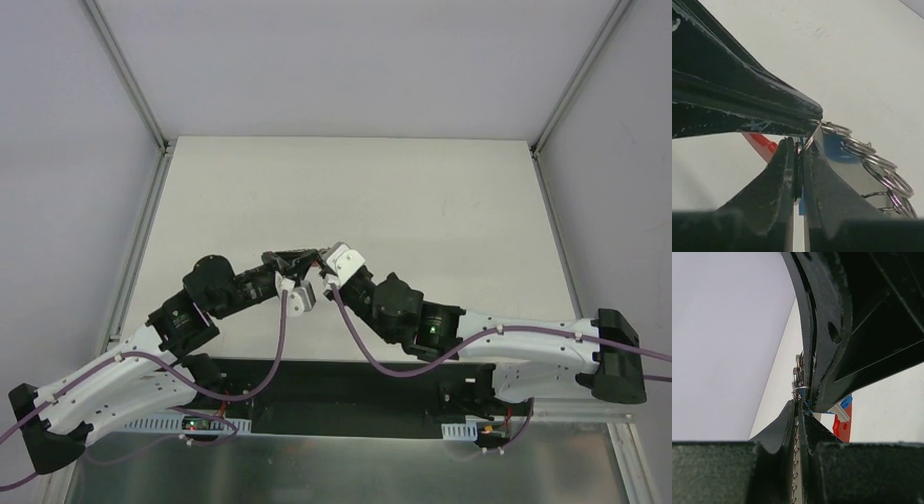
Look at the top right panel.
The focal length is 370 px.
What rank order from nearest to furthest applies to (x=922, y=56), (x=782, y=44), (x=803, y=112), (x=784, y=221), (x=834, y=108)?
(x=784, y=221)
(x=803, y=112)
(x=834, y=108)
(x=782, y=44)
(x=922, y=56)

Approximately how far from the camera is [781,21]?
0.616 meters

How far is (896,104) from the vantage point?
1.860ft

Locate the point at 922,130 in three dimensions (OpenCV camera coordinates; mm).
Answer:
(186, 7, 549)

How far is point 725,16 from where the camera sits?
1.933ft

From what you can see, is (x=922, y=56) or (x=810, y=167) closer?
(x=810, y=167)

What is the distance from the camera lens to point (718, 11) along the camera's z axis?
0.593 meters

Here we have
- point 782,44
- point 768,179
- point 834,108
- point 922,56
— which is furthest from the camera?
point 922,56

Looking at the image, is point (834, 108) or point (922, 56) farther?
point (922, 56)

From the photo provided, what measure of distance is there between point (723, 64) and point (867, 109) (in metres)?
0.455

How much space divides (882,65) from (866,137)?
0.515 feet

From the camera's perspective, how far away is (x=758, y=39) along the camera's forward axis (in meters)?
0.578

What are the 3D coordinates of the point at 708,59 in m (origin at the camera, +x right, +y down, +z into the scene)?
(-0.026, -0.020, 0.107)

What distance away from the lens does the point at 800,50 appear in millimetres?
585

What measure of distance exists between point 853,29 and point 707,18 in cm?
53.2

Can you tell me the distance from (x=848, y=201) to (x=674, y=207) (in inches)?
13.87

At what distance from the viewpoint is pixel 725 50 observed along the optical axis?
0.109 metres

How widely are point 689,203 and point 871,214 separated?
0.360 m

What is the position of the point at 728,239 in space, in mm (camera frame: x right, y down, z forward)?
(-7, 11, 36)

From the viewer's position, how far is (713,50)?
0.349 ft

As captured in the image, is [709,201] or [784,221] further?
[709,201]

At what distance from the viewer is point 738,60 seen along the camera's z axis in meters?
0.114

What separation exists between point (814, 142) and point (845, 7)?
59.1 cm
